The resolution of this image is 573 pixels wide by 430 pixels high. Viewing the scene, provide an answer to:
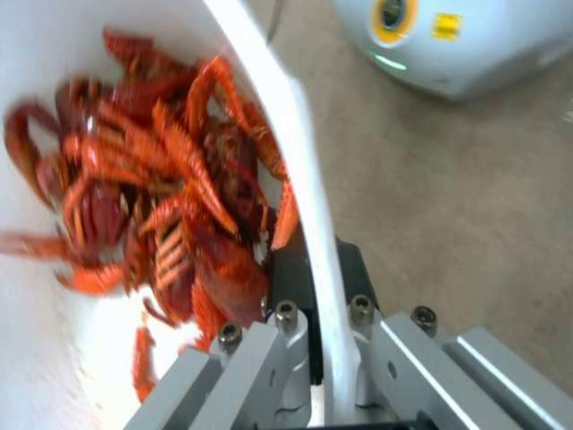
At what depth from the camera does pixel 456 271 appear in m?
0.737

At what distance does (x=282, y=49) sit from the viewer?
0.937 meters

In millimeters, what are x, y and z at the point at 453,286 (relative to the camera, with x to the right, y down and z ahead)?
(424, 135, 741)

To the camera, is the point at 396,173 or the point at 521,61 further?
the point at 396,173

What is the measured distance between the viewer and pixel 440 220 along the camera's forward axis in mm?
752

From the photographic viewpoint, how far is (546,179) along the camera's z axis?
2.095 ft

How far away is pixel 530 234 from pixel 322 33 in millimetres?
665

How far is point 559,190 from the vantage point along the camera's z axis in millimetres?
629

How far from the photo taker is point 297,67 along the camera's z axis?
3.010 feet

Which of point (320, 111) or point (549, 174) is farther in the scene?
point (320, 111)

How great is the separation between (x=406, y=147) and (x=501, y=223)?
0.258m

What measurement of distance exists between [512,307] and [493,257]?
93 millimetres

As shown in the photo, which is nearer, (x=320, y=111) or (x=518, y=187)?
(x=518, y=187)

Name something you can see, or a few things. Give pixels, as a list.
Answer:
- shrimp [161, 197]

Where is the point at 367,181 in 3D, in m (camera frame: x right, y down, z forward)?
(0.233, -0.074, 0.849)

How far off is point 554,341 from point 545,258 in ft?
0.446

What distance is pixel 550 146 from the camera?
634 millimetres

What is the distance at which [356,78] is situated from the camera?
849 millimetres
